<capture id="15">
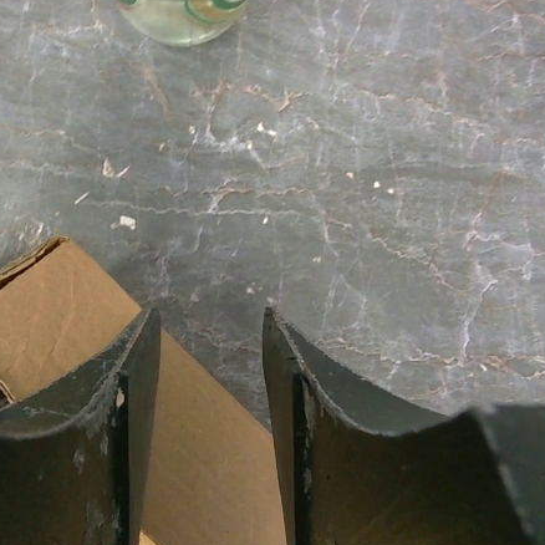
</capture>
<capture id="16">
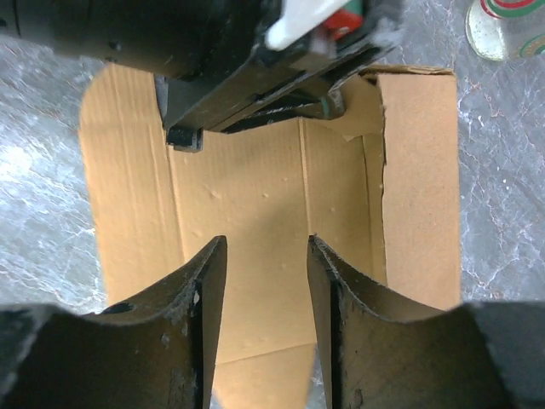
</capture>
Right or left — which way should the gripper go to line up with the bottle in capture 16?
right
